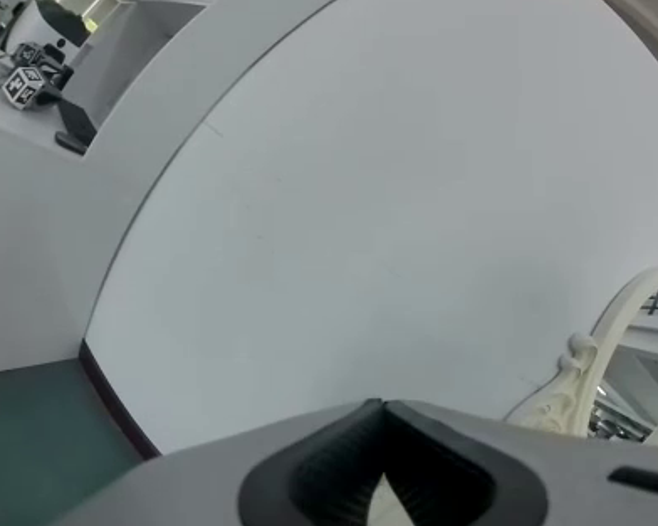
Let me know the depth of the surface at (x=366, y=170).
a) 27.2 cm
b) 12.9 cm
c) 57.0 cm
c) 57.0 cm
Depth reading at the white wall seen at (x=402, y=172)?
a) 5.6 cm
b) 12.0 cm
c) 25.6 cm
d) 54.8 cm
d) 54.8 cm
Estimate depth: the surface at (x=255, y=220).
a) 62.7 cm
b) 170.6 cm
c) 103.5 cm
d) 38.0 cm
a) 62.7 cm
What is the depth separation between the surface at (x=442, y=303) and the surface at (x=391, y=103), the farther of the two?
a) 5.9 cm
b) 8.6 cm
b) 8.6 cm
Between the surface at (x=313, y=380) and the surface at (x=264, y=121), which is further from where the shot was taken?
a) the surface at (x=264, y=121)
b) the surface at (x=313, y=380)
a) the surface at (x=264, y=121)
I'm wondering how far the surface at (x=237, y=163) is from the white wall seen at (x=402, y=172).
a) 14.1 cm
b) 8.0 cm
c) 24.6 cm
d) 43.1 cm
d) 43.1 cm
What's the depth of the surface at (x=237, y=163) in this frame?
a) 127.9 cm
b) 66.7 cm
b) 66.7 cm
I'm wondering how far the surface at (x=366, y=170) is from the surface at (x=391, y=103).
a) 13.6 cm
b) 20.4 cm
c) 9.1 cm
b) 20.4 cm
